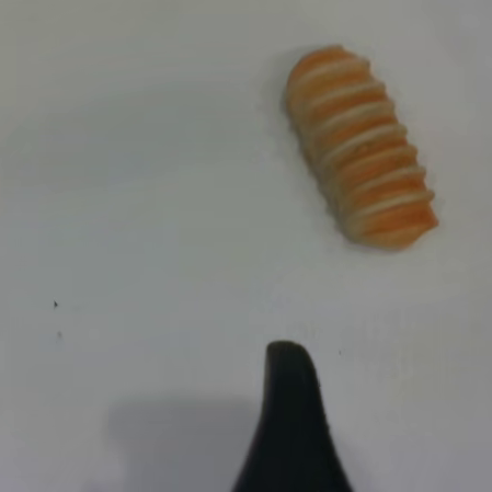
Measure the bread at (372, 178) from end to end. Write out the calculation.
Physical span ≈ 14.5 cm
Opposite edges: (311, 53), (406, 247)
Span in pixels = √((406 - 311)² + (247 - 53)²) = 216 px
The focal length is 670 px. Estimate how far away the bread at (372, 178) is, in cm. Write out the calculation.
Distance from the camera = focal length · physical span / span in pixels = 670 · 14.5 / 216 = 45.0 cm
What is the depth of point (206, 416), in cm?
43.1
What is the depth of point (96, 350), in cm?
44.5
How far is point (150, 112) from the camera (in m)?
0.487
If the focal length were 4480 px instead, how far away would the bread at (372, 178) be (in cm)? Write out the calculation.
Distance from the camera = focal length · physical span / span in pixels = 4480 · 14.5 / 216 = 300.7 cm
